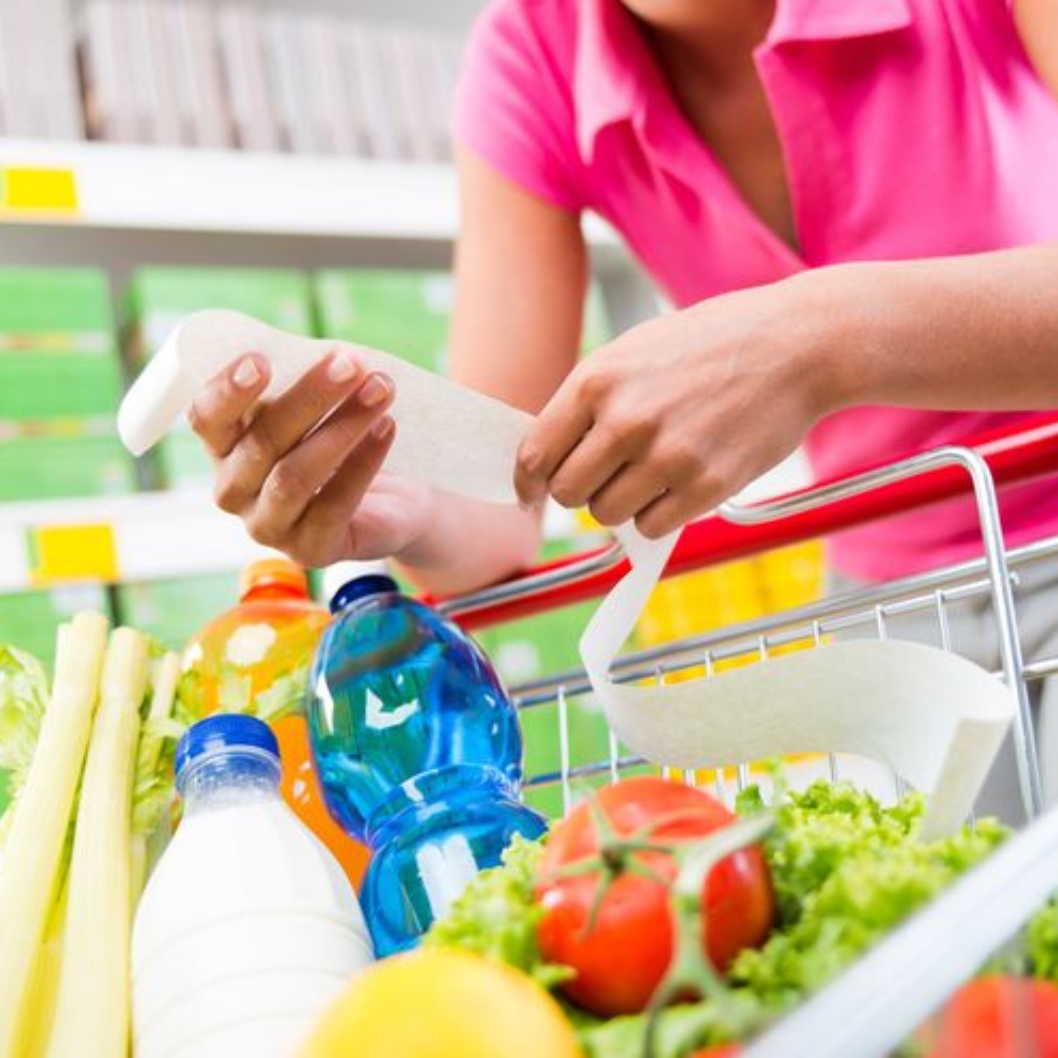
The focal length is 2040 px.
(1) the green box on shelf near <30, 471> further from lens than the blue water bottle near <413, 755>
Return a boolean.
Solution: true
(2) Of the orange juice bottle near <274, 687> and the red tomato near <640, 900>, which sits deeper in the scene?
Solution: The orange juice bottle, I'd say.
(3) How far into the scene is the long paper receipt near <652, 721>, counting from the camera?
Solution: Depth: 88.3 cm.
(4) Need depth of the surface at <409, 75> from the camera.
Solution: Roughly 227.7 cm.
(5) Let me know the depth of the surface at <370, 702>.
Solution: About 93.1 cm from the camera.
